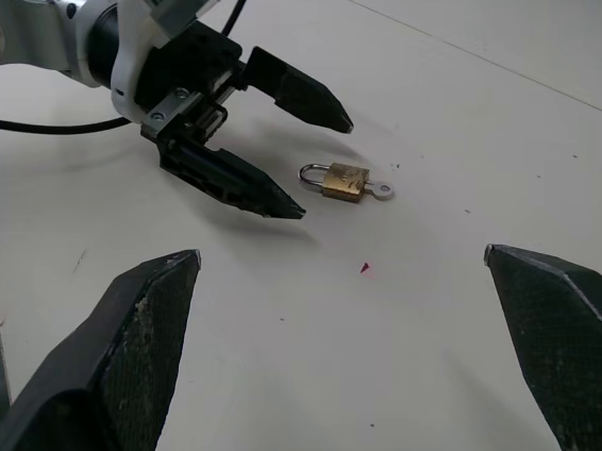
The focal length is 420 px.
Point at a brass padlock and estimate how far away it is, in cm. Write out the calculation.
Position in the image: (345, 181)
Edge pixels: (300, 174), (393, 192)
Apparent size = √((393 - 300)² + (192 - 174)²) = 95 px
Physical size ≈ 5.4 cm
Distance = focal length × physical size / apparent size = 420 × 5.4 / 95 = 23.9 cm
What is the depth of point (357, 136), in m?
0.260
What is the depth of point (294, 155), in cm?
25.4
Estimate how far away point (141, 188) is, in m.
0.240
